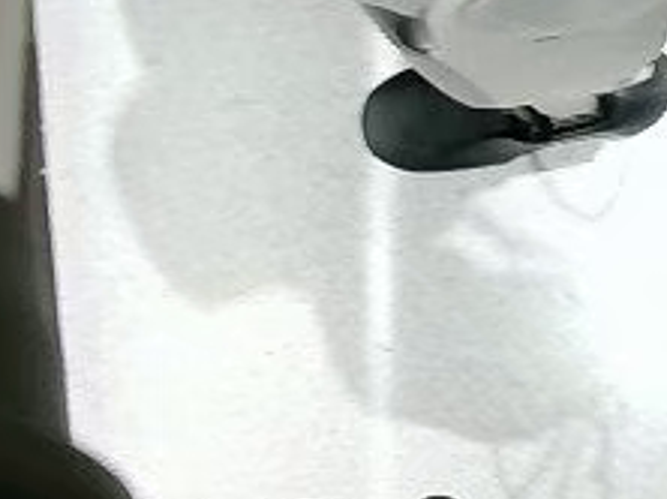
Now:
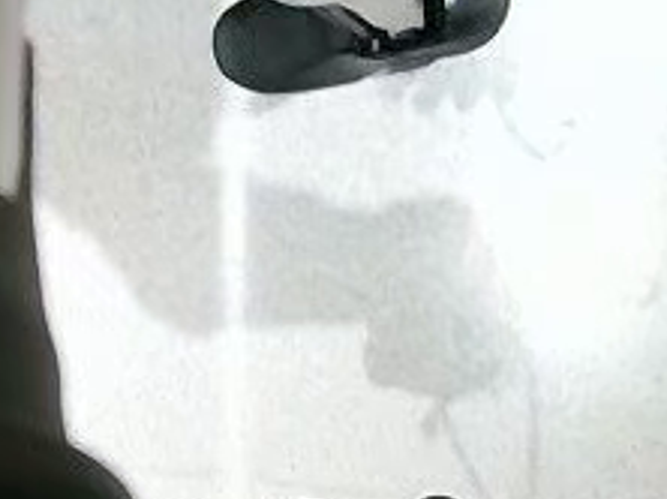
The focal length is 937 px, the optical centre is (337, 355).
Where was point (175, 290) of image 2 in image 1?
[318, 375]
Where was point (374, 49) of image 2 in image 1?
[533, 133]
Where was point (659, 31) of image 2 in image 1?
out of view
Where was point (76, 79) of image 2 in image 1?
[221, 168]
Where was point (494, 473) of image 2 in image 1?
out of view
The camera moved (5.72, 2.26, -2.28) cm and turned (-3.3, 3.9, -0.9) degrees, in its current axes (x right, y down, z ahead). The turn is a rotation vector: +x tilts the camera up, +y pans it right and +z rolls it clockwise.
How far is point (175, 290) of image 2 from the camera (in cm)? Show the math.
Match in image 1: (318, 375)
Lens distortion: small
With the camera's turn undone = (318, 375) rotated by (3.3, -3.9, 0.9) degrees = (254, 320)
Parallax in x = 254 − 175 = 79 px
Pixels from centre = 254 − 337 = -83 px
Depth = (focal length × move right − pixels from centre × move ahead) / parallax = (937 × 5.72 − (-83) × (-2.28)) / 79 = (5359.64 − 189.24) / 79 = 5170.4 / 79 = 65.4 cm
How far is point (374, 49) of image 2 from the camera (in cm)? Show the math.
Match in image 1: (533, 133)
Lens distortion: small
With the camera's turn undone = (533, 133) rotated by (3.3, -3.9, 0.9) degrees = (474, 81)
Parallax in x = 474 − 374 = 100 px
Pixels from centre = 474 − 337 = 137 px
Depth = (focal length × move right − pixels from centre × move ahead) / parallax = (937 × 5.72 − 137 × (-2.28)) / 100 = (5359.64 − (-312.36)) / 100 = 5672 / 100 = 56.7 cm
